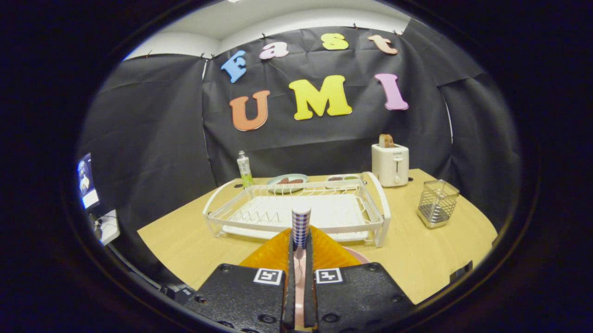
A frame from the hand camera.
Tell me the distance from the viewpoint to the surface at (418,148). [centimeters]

About 69.9 centimeters

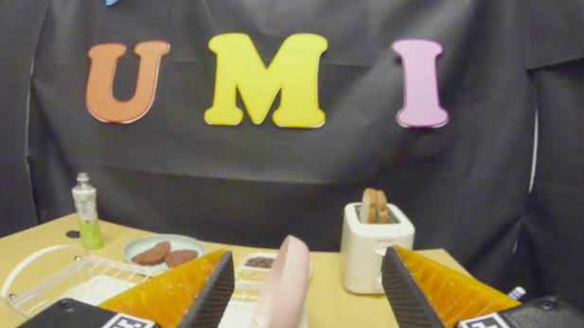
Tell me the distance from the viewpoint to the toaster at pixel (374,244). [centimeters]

About 51.2 centimeters

